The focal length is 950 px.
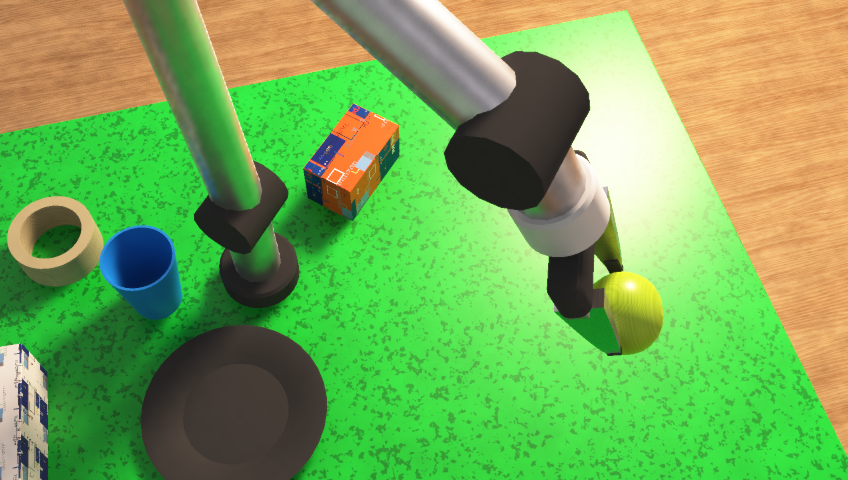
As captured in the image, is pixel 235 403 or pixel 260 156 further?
pixel 260 156

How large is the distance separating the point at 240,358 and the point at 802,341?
4.163ft

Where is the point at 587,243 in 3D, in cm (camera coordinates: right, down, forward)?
(12.1, 0.3, 70.7)

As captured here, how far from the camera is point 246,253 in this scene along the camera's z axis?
1.06 meters

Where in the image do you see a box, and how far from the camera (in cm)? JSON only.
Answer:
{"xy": [352, 161], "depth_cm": 120.9}

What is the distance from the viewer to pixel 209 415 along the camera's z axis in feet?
3.65

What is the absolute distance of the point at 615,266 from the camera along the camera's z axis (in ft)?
2.83

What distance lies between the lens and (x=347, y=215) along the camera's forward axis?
124.3cm

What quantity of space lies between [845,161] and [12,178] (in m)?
1.75

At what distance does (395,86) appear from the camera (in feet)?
4.46

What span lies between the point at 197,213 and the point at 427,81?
1.606 ft

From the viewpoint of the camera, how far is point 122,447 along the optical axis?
3.597 ft

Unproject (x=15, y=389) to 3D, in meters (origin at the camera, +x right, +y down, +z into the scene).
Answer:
(-0.443, 0.162, 1.035)

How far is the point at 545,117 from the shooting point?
0.62 m

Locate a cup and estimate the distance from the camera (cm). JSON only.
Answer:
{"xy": [143, 267], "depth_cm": 117.7}

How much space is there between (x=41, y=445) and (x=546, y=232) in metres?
0.69

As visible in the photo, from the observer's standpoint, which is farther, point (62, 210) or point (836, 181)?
point (836, 181)

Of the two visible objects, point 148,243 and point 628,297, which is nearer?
point 628,297

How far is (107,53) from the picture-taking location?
2.27 m
